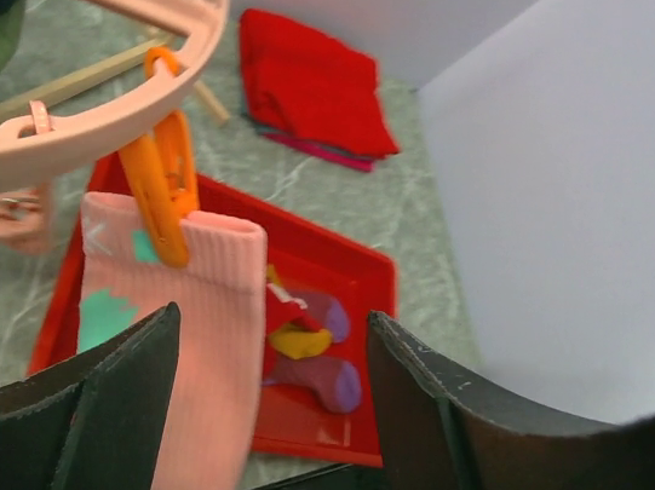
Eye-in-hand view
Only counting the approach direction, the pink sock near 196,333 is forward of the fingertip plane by 29 mm.
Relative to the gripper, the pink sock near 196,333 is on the left.
